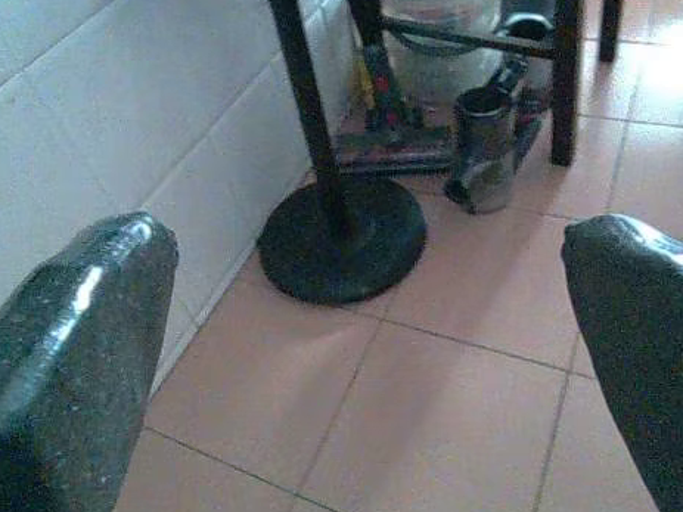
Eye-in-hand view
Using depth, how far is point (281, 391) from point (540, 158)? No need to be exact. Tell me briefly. Roughly 61 cm.
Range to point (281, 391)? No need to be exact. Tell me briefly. Around 89 cm.
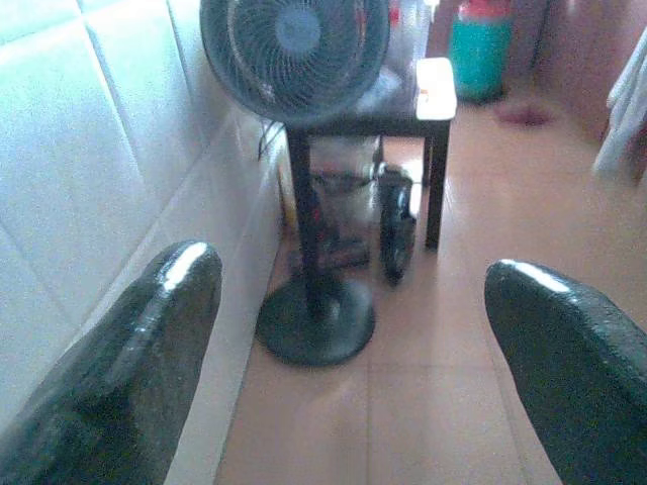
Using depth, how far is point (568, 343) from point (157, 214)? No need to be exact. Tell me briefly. Roughly 53 cm.
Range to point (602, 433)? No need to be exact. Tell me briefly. Around 6 cm.
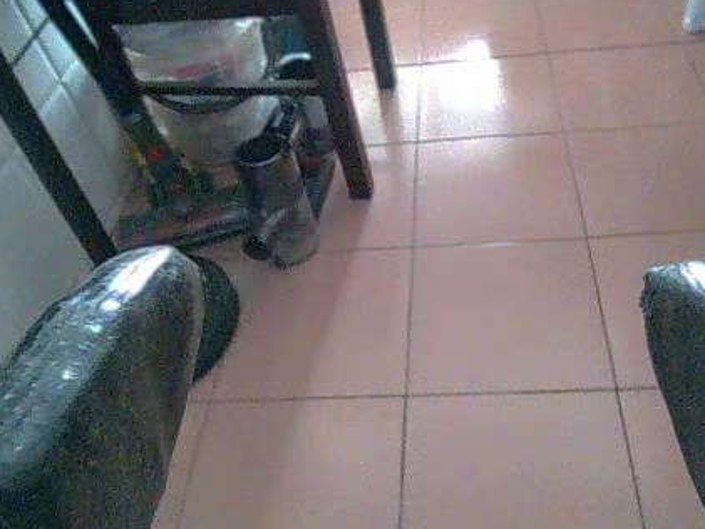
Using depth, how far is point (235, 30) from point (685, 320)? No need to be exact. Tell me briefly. Roughly 113 cm.
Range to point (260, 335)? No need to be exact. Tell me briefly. Around 104 cm.
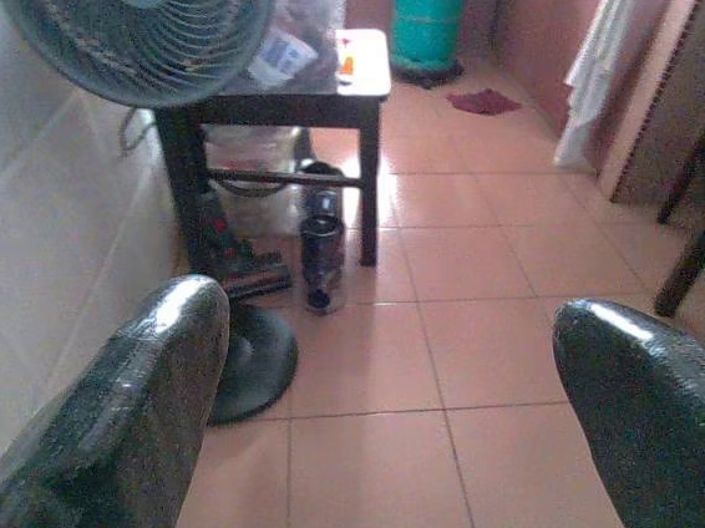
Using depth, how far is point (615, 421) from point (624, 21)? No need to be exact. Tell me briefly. Roughly 153 cm.
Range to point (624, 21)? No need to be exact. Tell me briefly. Around 130 cm.
